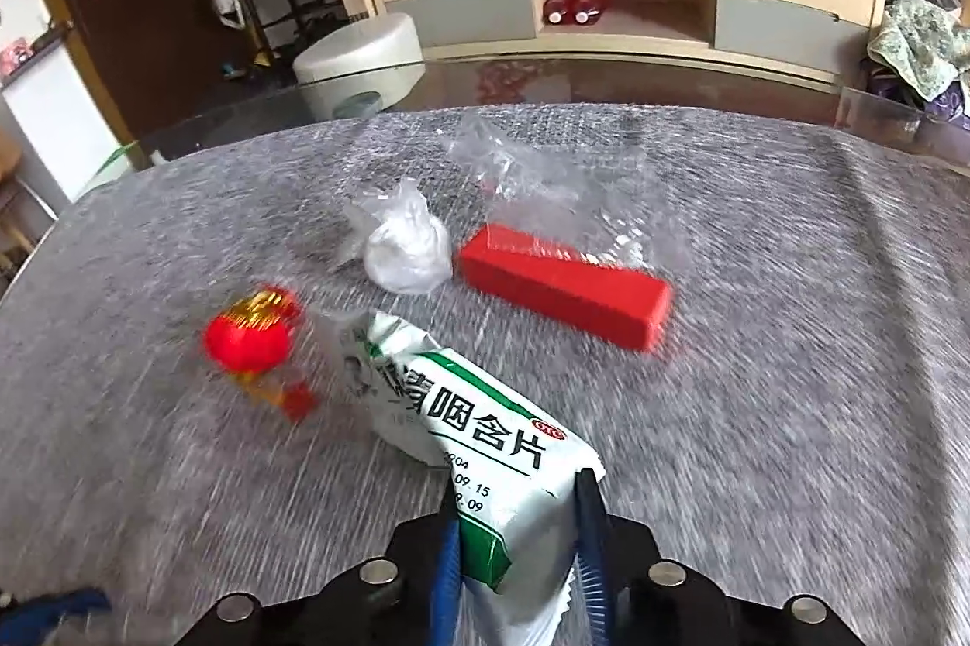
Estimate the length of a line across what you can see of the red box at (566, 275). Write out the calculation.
True size ≈ 2.6 cm
Edges: (551, 317), (576, 251)
Size in the image = √((576 - 551)² + (317 - 251)²) = 71 px
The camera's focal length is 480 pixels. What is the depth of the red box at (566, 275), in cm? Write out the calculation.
Depth = focal length × true size / size in the image = 480 × 2.6 / 71 = 17.6 cm
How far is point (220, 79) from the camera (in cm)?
167.8
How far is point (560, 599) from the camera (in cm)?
10.2
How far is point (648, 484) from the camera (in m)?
0.141
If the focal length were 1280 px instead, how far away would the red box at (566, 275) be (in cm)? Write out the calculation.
Depth = focal length × true size / size in the image = 1280 × 2.6 / 71 = 46.9 cm
